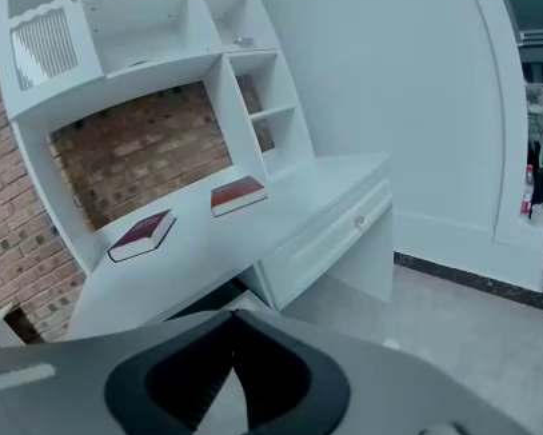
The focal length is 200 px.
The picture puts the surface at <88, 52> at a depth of 12.4 inches.
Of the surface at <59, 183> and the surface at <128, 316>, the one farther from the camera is the surface at <59, 183>.
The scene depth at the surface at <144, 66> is 17.2 inches.
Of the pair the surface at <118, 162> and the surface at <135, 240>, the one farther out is the surface at <118, 162>.
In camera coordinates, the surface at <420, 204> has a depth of 36.4 inches.
